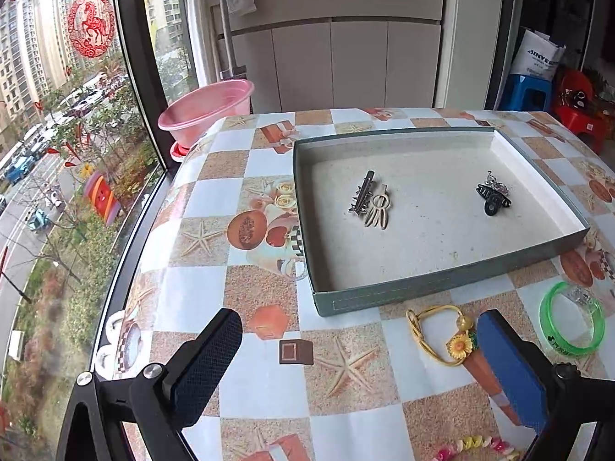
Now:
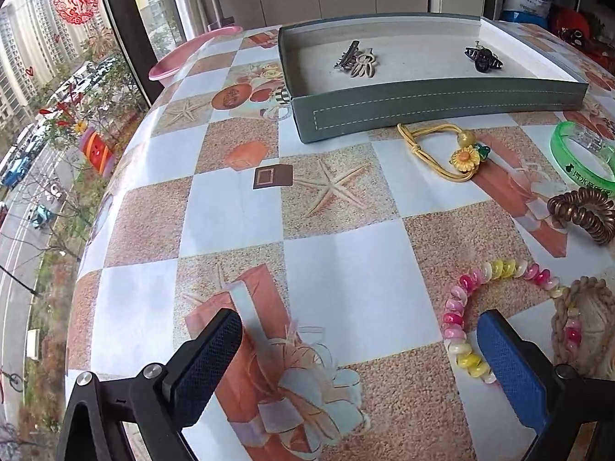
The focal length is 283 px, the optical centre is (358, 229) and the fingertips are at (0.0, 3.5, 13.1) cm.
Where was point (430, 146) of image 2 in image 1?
[432, 328]
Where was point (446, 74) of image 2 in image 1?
[455, 230]
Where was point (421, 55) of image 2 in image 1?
[434, 191]
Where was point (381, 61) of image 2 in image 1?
[395, 202]
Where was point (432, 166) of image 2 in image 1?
[432, 355]
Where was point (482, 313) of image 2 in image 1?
out of view
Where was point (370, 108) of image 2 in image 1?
[382, 295]
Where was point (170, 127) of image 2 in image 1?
[188, 258]
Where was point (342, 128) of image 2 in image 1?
[356, 308]
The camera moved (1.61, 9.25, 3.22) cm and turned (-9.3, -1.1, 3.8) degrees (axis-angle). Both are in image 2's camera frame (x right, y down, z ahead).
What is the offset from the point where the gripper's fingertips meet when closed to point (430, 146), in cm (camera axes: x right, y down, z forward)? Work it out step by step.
In image 1: (432, 328)
Lens distortion: too large to triangulate
Depth ≈ 17.9 cm
Right of the camera ≈ 4.8 cm
Down from the camera ≈ -5.5 cm
From the fingertips = (right, down, depth) - fingertips = (4.8, -5.5, 17.9) - (0.0, 3.5, 13.1) = (4.8, -9.0, 4.8) cm
Between the fingers? no
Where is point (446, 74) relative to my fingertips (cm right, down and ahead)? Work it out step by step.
In image 1: (455, 230)
Lens distortion: too large to triangulate
Depth ≈ 23.3 cm
Right of the camera ≈ 8.4 cm
Down from the camera ≈ -14.9 cm
From the fingertips = (right, down, depth) - fingertips = (8.4, -14.9, 23.3) - (0.0, 3.5, 13.1) = (8.4, -18.4, 10.2) cm
Between the fingers? no
